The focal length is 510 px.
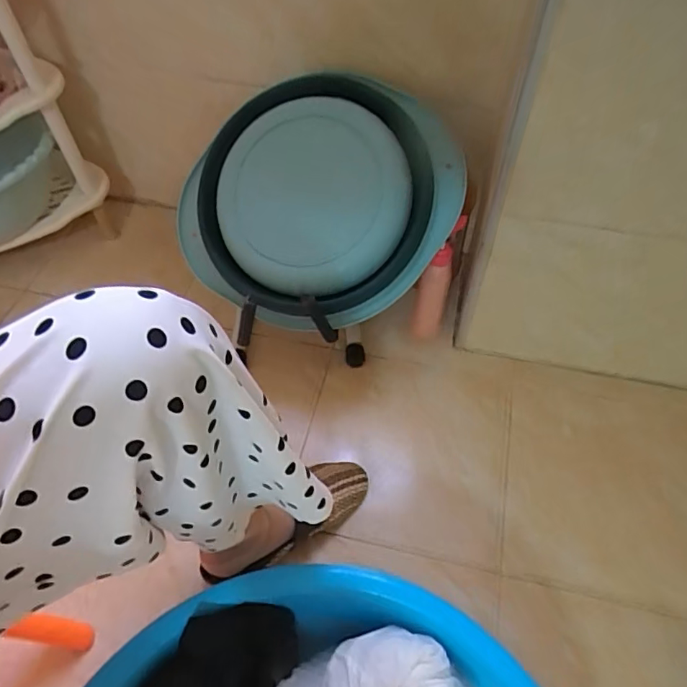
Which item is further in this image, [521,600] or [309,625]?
[521,600]

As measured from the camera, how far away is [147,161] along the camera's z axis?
1.053 m

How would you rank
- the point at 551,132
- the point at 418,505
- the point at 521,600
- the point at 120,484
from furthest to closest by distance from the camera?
the point at 418,505
the point at 521,600
the point at 551,132
the point at 120,484

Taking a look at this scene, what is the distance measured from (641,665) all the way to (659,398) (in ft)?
1.221

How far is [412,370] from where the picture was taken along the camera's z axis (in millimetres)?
841

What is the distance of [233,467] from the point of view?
45.7 cm

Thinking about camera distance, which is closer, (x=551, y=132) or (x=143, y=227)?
(x=551, y=132)

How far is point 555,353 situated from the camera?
813mm

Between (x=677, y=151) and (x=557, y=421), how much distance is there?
1.302 feet

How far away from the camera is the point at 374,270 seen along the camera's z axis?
713 millimetres

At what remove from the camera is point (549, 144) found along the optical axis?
566 mm

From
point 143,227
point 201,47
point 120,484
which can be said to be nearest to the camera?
point 120,484

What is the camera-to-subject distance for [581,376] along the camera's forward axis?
81.0 centimetres

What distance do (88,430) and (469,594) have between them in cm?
53.9

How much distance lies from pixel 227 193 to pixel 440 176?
30.6 centimetres

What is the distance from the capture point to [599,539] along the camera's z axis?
27.04 inches

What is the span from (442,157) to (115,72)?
0.600 metres

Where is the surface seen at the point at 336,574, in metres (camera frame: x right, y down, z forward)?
(-0.007, 0.231, 0.515)

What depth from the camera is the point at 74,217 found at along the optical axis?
1002mm

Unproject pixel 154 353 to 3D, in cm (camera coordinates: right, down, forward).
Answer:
(-10.8, 0.6, 29.3)

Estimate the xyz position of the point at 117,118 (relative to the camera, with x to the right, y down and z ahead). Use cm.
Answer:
(-43.4, -43.2, 98.8)

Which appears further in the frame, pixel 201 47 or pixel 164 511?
pixel 201 47

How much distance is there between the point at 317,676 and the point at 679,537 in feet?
1.668
